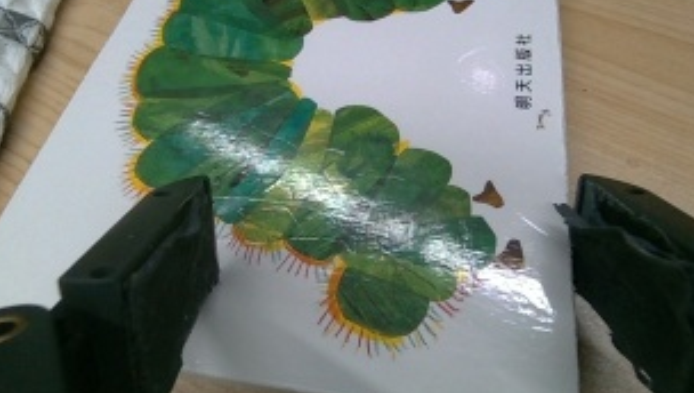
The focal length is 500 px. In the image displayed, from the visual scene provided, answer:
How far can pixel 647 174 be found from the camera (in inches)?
4.71

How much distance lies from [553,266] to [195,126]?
84 millimetres

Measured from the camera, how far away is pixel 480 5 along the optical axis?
0.443ft

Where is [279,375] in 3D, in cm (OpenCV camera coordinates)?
(-1.1, 3.0, 8.5)

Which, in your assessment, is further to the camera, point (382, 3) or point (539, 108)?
point (382, 3)

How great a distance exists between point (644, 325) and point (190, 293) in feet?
0.22

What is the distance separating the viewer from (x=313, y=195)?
0.10 metres

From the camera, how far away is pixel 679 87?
0.13 m

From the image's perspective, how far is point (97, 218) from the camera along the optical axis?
0.342 feet

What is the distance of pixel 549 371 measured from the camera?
0.08m

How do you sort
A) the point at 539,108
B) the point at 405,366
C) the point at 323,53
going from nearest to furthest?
1. the point at 405,366
2. the point at 539,108
3. the point at 323,53

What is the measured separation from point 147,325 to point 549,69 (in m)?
0.10

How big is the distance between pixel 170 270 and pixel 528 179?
68 mm

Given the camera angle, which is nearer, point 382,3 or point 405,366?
point 405,366

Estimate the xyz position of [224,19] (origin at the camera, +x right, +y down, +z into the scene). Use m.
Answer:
(-0.036, -0.053, 0.145)

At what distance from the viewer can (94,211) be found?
0.346ft

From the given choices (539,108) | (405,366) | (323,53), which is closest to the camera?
(405,366)

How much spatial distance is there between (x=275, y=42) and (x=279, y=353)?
0.09 meters

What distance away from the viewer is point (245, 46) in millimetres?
135

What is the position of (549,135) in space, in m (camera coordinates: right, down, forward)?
(0.042, -0.013, 0.102)

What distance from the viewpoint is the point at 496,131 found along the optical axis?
104mm

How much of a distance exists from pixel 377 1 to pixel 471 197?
75mm
